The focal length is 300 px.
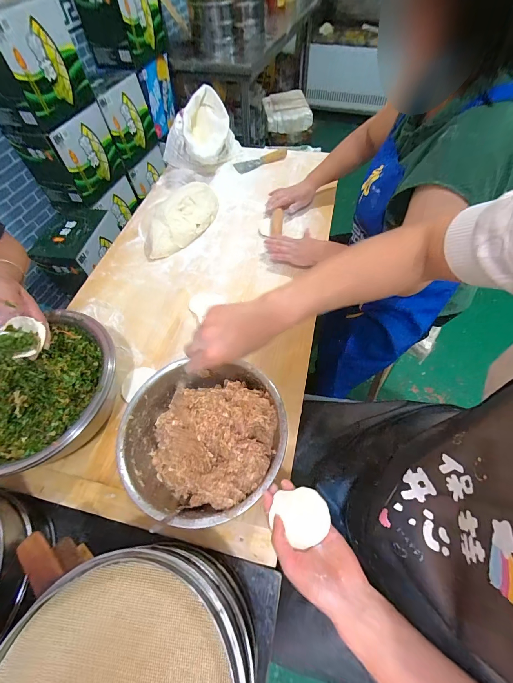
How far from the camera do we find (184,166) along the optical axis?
3.358 ft

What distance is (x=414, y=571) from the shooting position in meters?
0.303

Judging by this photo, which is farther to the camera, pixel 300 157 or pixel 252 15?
pixel 252 15

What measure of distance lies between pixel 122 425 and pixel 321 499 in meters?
0.318

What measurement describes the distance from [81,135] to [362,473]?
4.600ft

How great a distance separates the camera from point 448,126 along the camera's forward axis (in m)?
0.476

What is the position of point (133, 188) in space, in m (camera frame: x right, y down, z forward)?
(-0.581, -0.722, 1.399)

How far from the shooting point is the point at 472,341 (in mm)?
1331

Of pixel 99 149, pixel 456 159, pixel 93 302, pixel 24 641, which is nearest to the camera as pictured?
pixel 24 641

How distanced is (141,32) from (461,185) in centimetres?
142.8

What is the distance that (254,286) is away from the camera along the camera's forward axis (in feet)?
2.452

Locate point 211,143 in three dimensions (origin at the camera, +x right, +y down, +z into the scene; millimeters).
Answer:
(-139, -619, 926)

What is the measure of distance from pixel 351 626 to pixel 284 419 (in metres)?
0.239

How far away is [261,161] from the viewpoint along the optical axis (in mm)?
1044

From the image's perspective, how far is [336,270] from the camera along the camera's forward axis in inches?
14.06

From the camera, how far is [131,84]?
122.2 centimetres

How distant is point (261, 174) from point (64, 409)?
36.36 inches

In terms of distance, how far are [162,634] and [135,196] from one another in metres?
1.567

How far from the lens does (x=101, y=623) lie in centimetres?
30.9

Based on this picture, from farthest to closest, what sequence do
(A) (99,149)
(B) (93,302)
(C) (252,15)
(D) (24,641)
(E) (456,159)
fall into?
(C) (252,15) > (A) (99,149) > (B) (93,302) > (E) (456,159) > (D) (24,641)

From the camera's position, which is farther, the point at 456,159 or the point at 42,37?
the point at 42,37

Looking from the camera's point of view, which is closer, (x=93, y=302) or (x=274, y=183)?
(x=93, y=302)

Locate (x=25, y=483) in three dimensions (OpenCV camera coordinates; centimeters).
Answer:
(-41.3, 25.4, 53.1)
